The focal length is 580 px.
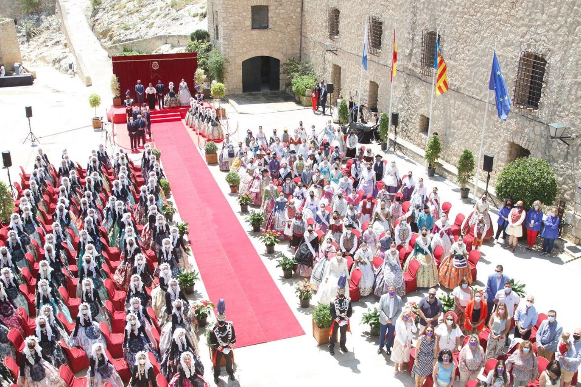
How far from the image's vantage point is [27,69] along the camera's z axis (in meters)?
40.5

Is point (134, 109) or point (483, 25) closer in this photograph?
point (483, 25)

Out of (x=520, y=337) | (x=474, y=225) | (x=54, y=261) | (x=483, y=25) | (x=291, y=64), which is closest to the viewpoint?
(x=520, y=337)

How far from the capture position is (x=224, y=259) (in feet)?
47.3

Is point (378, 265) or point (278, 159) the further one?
point (278, 159)

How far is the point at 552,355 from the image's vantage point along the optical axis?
31.8 ft

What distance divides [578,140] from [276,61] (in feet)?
65.1

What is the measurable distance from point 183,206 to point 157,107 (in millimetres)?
11830

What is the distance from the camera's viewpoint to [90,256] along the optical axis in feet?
37.4

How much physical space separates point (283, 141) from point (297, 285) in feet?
25.5

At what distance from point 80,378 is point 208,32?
27.0 meters

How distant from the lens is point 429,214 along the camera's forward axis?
46.2 ft

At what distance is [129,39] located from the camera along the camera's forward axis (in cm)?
4119

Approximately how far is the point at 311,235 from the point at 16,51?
3549cm

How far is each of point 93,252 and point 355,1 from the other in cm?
1757

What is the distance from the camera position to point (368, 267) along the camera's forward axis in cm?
1242

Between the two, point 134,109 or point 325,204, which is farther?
point 134,109

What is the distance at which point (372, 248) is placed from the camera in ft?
42.7

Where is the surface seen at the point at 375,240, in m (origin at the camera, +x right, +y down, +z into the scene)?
(1.97, 1.09, 13.44)

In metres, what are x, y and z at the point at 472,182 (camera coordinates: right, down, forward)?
(5.72, -0.33, 18.35)

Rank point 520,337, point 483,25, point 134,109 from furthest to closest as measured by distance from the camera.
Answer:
point 134,109, point 483,25, point 520,337

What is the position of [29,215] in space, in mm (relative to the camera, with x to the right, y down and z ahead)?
(-6113, 529, 13732)

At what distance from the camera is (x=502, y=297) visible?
33.5ft
